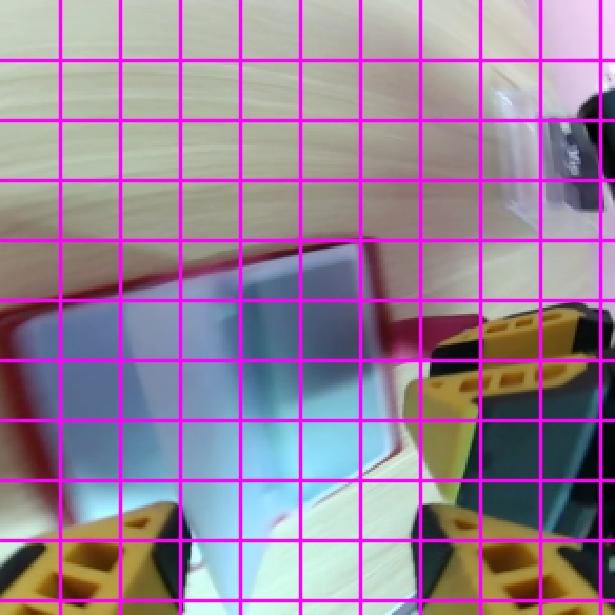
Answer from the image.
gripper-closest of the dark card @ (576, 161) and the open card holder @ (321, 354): the open card holder
